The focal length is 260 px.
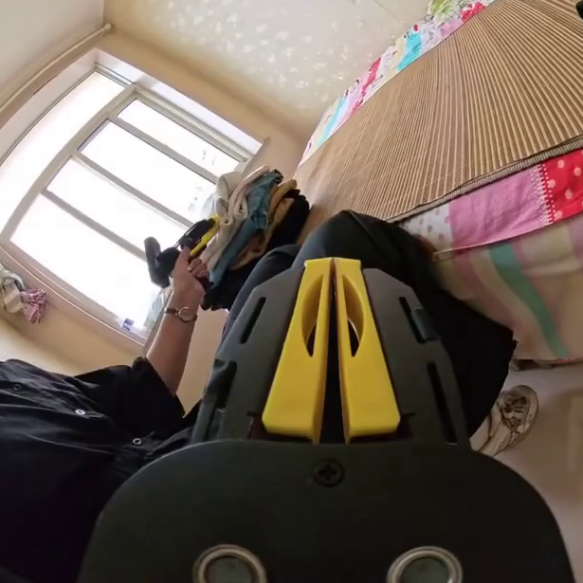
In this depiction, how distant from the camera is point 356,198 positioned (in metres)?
0.51

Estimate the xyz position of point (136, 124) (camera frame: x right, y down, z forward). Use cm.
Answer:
(-140.6, -138.8, 182.8)

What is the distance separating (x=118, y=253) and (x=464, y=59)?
6.927 feet

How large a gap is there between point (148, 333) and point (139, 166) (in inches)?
50.79

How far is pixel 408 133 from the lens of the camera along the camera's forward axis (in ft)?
1.48

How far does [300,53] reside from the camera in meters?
1.41

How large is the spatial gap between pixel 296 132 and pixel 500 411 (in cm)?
243.4

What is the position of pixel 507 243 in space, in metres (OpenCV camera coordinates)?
(0.210, -0.044, 0.201)

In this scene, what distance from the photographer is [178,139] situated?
1975 millimetres

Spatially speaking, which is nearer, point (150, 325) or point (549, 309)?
point (549, 309)

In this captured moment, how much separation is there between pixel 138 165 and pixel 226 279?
173.8 cm

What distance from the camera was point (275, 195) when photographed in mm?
695

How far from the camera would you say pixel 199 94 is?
183.5cm

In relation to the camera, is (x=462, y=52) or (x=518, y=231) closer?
(x=518, y=231)

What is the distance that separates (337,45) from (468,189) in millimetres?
1821

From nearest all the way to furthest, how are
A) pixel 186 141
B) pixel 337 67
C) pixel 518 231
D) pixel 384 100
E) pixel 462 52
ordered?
pixel 518 231, pixel 462 52, pixel 384 100, pixel 337 67, pixel 186 141

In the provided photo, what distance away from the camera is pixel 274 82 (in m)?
1.72

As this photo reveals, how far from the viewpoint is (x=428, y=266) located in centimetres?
29.3

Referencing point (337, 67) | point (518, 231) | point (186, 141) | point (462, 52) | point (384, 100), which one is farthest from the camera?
point (186, 141)

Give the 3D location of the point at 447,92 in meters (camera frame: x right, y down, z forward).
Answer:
(0.308, -0.405, 0.381)

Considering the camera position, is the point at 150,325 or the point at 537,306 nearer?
the point at 537,306

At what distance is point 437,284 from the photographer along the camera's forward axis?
309 millimetres

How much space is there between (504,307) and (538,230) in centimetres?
14.2
